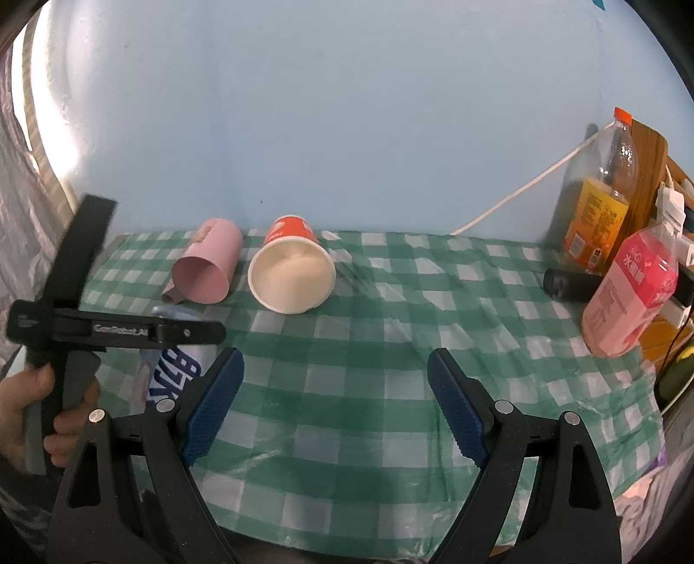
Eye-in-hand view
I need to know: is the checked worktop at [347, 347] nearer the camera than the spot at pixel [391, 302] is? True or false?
true
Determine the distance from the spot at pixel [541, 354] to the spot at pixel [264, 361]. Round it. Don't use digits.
twenty-nine centimetres
